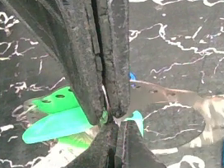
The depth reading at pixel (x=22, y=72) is 0.372 m.
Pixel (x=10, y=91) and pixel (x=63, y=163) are 0.093 m apart.
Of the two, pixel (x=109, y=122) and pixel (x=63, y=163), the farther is pixel (x=63, y=163).
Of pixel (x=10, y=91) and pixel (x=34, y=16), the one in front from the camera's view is pixel (x=34, y=16).
